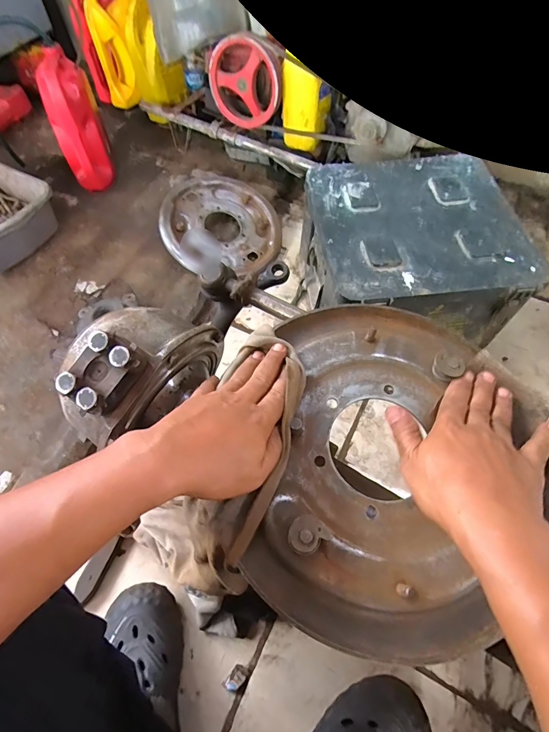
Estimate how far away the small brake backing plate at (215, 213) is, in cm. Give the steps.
Edges: (158, 224), (281, 225)
Physical size ≈ 31.5 cm
Apparent size = √((281 − 158)² + (225 − 224)²) = 123 px
Focal length ≈ 370 px
Distance from the camera = focal length × physical size ÷ apparent size = 370 × 31.5 ÷ 123 = 94.8 cm
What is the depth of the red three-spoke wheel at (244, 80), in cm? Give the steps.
Edges: (245, 32), (245, 129)
Physical size ≈ 23.3 cm
Apparent size = 129 − 32 = 97 px
Distance from the camera = focal length × physical size ÷ apparent size = 370 × 23.3 ÷ 97 = 88.9 cm
